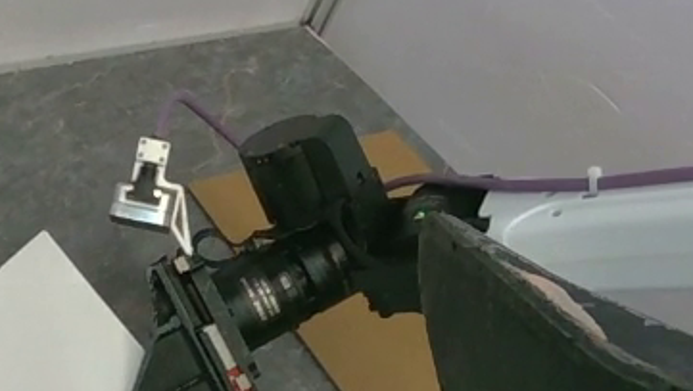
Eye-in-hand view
[request] quick q: the spot at pixel 108,192 under 140 centimeters from the cam? (Y/N)
[reply] Y
[request] What's the as-the-crow-flies distance from the spot at pixel 108,192 to the spot at pixel 152,98? Use centimeters.
[reply] Approximately 16 centimeters
[request] The spot at pixel 133,18 and the spot at pixel 425,54: how much farther off is the second one? Use centimeters.
[reply] Approximately 14 centimeters
[request] Along the camera's viewing axis, how much farther is the spot at pixel 457,186 than the spot at pixel 450,271? Use centimeters.
[reply] Approximately 39 centimeters
[request] What distance is the spot at pixel 152,98 from the camera at? Use centimeters.
[reply] Approximately 86 centimeters
[request] quick q: the spot at pixel 546,334 under 5 centimeters from the cam? (Y/N)
[reply] N
